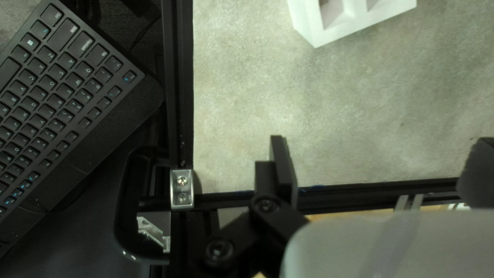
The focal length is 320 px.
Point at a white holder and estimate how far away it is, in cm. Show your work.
Pixel: (350, 25)
Edge pixels: (289, 11), (406, 11)
Span in the image = 406 - 289 = 117 px
True span ≈ 7.0 cm
Depth = focal length * true span / span in the image = 320 * 7.0 / 117 = 19.1 cm
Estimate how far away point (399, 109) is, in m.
0.282
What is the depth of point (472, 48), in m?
0.259
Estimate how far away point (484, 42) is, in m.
0.258
